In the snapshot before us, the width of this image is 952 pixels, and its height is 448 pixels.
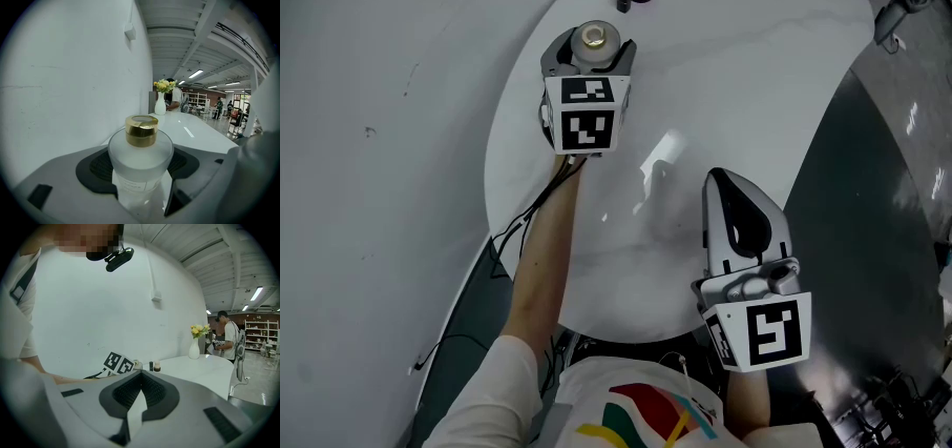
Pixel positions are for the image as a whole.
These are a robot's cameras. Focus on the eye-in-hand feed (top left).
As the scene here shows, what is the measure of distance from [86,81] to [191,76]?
4213mm

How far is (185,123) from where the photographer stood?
38.8 cm

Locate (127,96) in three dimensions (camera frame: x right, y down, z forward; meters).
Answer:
(-0.069, -0.092, 0.374)

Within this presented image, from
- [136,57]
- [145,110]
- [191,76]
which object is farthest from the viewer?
[191,76]

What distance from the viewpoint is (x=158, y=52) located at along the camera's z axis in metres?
1.821

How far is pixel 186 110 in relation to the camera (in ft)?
3.960

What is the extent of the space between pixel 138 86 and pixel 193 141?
551 mm

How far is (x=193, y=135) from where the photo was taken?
0.241 metres

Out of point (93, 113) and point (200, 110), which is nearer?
point (93, 113)

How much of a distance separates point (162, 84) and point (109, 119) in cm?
48.7

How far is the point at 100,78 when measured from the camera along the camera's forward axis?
0.579ft

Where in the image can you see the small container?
[140,159]

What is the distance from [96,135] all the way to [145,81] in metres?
0.848

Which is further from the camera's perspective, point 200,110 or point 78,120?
point 200,110

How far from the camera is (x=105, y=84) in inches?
7.86

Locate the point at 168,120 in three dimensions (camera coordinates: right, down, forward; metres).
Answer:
(0.199, 0.060, 0.436)

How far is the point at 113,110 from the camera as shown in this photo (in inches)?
10.20

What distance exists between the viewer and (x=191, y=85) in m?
4.005
